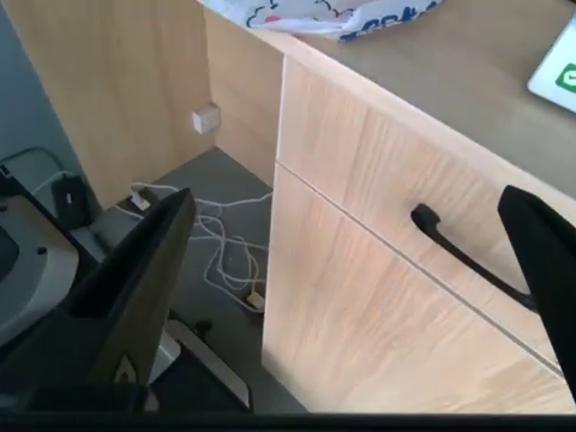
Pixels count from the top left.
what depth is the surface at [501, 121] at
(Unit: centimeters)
26.1
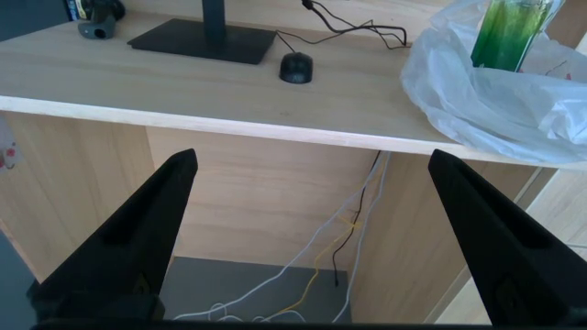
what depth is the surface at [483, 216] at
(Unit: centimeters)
9.3
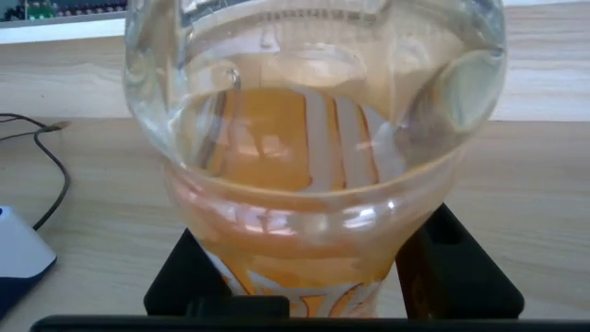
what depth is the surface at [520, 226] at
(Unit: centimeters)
25.3
